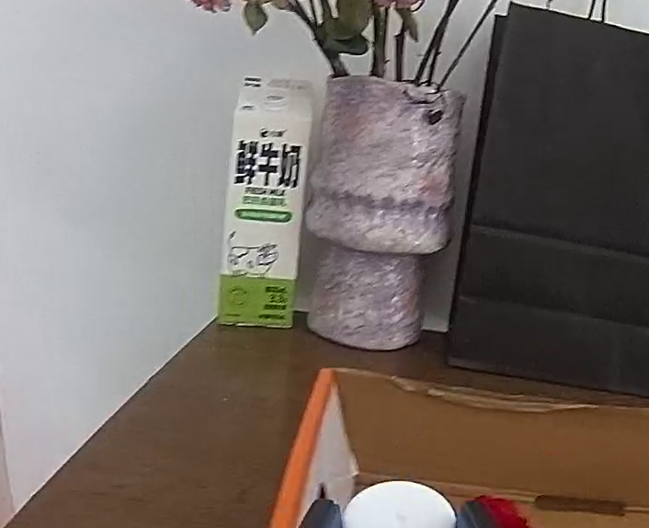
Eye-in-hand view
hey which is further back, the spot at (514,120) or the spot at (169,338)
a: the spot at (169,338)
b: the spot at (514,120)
a
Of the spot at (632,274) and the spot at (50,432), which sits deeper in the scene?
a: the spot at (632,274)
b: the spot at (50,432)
b
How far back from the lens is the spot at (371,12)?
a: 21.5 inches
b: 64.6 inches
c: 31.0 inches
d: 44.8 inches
a
